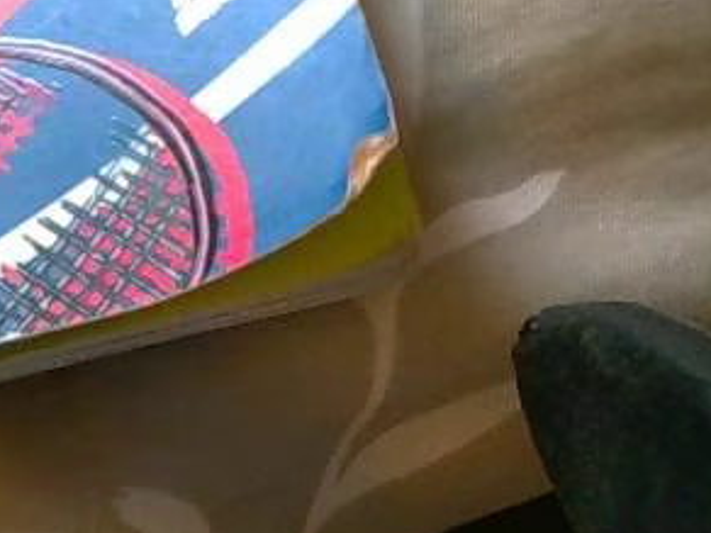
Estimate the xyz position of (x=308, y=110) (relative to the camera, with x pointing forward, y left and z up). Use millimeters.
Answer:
(121, 6, 19)

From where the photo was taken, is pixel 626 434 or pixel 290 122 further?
pixel 290 122

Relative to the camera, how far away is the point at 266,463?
0.13 metres

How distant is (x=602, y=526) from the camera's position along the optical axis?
0.09 m

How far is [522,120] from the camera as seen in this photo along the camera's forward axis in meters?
0.13

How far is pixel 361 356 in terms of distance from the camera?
0.423 ft

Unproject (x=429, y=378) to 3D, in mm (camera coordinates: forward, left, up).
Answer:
(132, -9, -15)

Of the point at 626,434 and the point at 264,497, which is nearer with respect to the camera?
the point at 626,434

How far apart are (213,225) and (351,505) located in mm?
47

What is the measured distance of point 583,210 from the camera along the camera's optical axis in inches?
5.30

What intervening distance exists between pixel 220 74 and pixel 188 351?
0.04 metres

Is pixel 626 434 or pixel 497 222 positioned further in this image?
pixel 497 222

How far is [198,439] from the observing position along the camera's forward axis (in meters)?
0.13

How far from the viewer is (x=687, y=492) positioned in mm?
78

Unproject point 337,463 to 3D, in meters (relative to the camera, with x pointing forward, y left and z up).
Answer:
(0.134, 0.003, -0.027)

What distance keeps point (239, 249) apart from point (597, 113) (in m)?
0.05

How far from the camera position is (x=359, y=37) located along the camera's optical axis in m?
0.12

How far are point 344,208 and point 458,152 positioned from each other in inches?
0.83

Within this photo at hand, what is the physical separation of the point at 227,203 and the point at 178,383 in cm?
2.5

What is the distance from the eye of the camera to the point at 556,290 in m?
0.13
